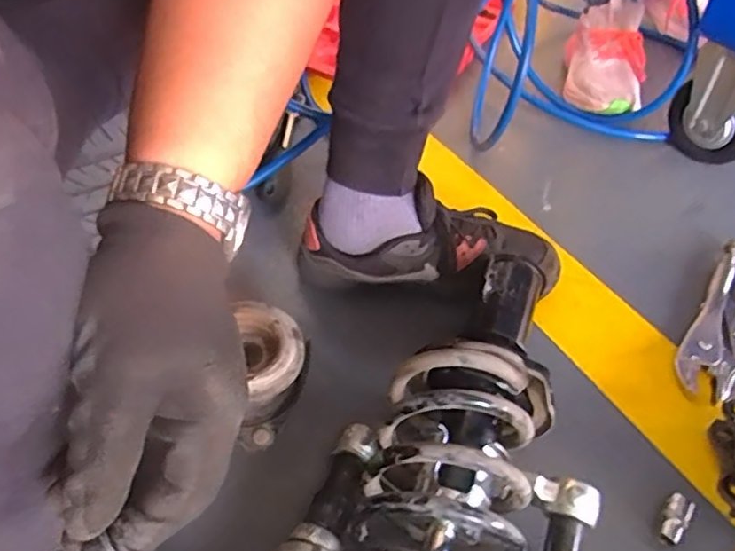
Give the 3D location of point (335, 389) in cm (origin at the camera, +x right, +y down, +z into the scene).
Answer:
(-3.0, 10.8, 59.4)

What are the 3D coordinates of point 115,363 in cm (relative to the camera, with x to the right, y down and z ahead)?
(-9.4, 3.3, 23.2)

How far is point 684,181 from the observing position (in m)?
0.82

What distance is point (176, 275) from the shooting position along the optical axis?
255 millimetres

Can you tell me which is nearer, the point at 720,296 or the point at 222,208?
the point at 222,208

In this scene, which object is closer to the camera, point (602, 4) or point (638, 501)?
point (638, 501)

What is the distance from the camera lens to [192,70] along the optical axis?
0.28 meters

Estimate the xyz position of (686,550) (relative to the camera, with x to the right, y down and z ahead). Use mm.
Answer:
(257, 221, 500)

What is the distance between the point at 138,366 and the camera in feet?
0.77

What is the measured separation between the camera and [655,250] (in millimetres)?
739

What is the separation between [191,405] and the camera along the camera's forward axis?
9.82 inches

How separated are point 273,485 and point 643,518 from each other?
1.031 ft

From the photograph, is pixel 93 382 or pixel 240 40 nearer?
pixel 93 382

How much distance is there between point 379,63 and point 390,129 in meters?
0.06

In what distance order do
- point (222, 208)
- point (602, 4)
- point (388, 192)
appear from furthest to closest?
1. point (602, 4)
2. point (388, 192)
3. point (222, 208)

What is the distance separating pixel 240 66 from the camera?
0.29m

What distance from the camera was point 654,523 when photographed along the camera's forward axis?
1.692 feet

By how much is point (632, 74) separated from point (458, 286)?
47.9 centimetres

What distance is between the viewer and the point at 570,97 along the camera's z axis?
36.41 inches

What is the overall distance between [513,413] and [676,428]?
21.0 centimetres

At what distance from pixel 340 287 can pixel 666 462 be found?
0.36 m

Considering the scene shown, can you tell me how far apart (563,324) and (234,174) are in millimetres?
465

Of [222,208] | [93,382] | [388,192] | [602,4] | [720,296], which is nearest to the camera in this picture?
[93,382]
